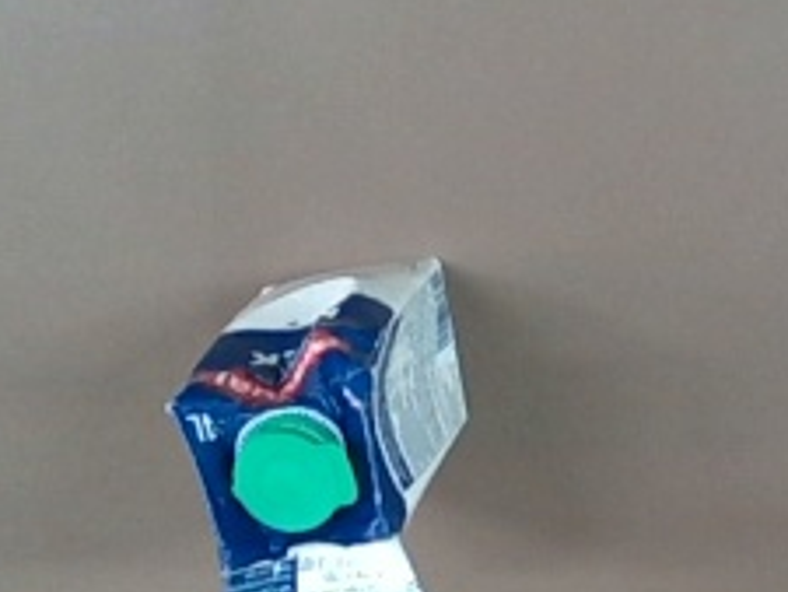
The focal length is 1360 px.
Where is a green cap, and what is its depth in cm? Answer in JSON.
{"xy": [292, 471], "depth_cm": 37.0}
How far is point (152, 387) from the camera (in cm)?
56.9
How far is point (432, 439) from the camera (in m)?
0.496
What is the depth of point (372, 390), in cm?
39.9
